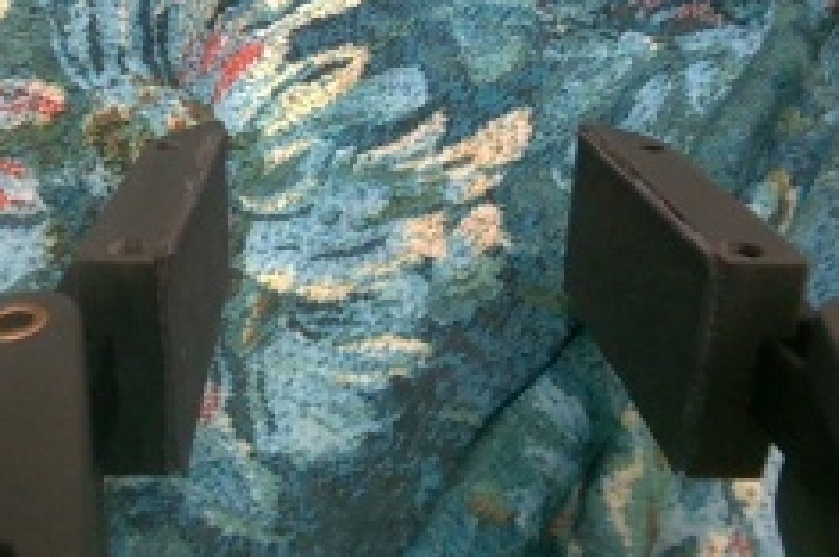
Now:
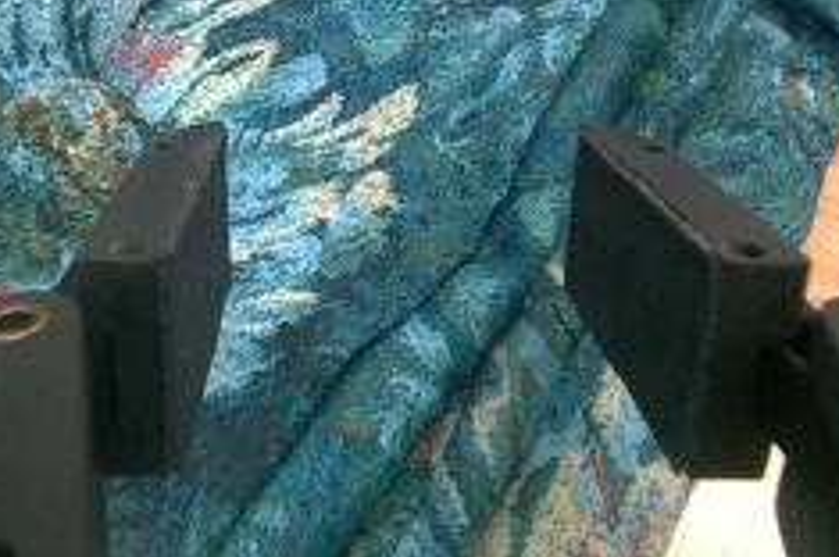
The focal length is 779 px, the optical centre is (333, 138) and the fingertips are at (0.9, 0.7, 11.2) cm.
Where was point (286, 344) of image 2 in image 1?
[402, 402]
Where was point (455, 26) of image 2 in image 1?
[574, 47]
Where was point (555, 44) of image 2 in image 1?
[701, 82]
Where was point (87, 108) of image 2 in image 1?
[167, 120]
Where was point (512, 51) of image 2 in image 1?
[648, 84]
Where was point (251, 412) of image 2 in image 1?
[369, 482]
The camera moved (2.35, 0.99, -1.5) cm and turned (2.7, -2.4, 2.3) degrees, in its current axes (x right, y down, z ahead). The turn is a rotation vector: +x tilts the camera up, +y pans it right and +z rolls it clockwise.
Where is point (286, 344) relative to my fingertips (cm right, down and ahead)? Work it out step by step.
In image 1: (402, 402)
Lens distortion: small
Corrected for the turn = (402, 402) rotated by (-2.7, 2.4, -2.3) degrees = (448, 441)
Parallax in x = 448 − 286 = 162 px
Pixels from centre = 448 − 333 = 115 px
Depth = (focal length × move right − pixels from centre × move ahead) / parallax = (779 × 2.35 − 115 × (-1.5)) / 162 = (1830.65 − (-172.5)) / 162 = 2003.15 / 162 = 12.4 cm
Right of the camera = (x − centre x) × depth / focal length = (286 − 333) × 12.4 / 779 = -0.7 cm
Down from the camera = (y − centre y) × depth / focal length = (344 − 138) × 12.4 / 779 = 3.3 cm
From the fingertips = (right, down, depth) − fingertips = (-0.7, 3.3, 12.4) − (0.9, 0.7, 11.2) = (-1.6, 2.6, 1.2) cm
If I closed now, would that point be between the fingertips? no
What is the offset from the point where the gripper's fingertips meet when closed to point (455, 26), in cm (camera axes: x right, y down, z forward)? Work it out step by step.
In image 1: (574, 47)
Lens distortion: small
Corrected for the turn = (574, 47) rotated by (-2.7, 2.4, -2.3) degrees = (606, 73)
Parallax in x = 606 − 455 = 151 px
Pixels from centre = 606 − 333 = 273 px
Depth = (focal length × move right − pixels from centre × move ahead) / parallax = (779 × 2.35 − 273 × (-1.5)) / 151 = (1830.65 − (-409.5)) / 151 = 2240.15 / 151 = 14.8 cm
Right of the camera = (x − centre x) × depth / focal length = (455 − 333) × 14.8 / 779 = 2.3 cm
Down from the camera = (y − centre y) × depth / focal length = (26 − 138) × 14.8 / 779 = -2.1 cm
From the fingertips = (right, down, depth) − fingertips = (2.3, -2.1, 14.8) − (0.9, 0.7, 11.2) = (1.4, -2.8, 3.6) cm
If I closed now, would that point be between the fingertips? no
